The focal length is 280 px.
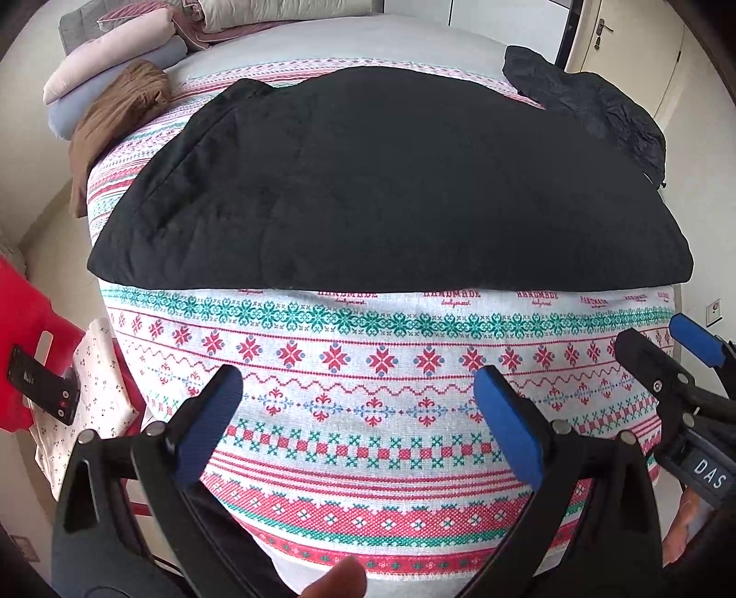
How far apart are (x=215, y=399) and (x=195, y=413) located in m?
0.011

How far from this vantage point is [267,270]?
0.166 meters

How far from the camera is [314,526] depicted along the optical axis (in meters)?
0.123

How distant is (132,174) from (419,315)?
41.8 centimetres

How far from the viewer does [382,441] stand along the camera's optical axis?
0.151m

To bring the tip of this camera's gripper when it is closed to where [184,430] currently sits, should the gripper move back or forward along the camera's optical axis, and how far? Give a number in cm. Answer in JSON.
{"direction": "back", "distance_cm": 6.8}

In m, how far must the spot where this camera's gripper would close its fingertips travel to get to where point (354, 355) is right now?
0.048

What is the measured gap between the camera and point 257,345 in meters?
0.179

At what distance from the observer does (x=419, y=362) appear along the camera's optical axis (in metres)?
0.176

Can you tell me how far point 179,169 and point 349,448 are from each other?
26.1 cm

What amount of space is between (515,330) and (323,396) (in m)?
0.147

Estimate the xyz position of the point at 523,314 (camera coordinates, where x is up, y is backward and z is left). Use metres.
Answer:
(-0.018, -0.194, -0.129)

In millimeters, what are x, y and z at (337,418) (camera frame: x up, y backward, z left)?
(-77, -159, 12)

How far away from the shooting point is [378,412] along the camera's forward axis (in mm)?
162

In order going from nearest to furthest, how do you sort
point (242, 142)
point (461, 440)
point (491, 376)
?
point (491, 376) → point (461, 440) → point (242, 142)

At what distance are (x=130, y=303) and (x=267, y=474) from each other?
185 mm

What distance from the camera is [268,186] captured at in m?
0.194

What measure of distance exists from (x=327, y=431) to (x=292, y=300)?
9.0cm

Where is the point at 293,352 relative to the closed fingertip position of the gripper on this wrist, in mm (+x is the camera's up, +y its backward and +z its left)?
(-5, -48, 42)

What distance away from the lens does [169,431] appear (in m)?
0.062

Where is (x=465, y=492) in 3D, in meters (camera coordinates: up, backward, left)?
(-0.123, -0.132, -0.066)

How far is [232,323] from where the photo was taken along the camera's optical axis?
0.185 metres

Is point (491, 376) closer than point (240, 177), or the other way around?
point (491, 376)

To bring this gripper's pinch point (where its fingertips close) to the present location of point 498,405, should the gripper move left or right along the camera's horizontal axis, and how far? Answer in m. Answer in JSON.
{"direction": "right", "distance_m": 0.050}

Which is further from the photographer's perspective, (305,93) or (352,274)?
(305,93)

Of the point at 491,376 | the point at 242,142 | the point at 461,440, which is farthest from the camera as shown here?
the point at 242,142
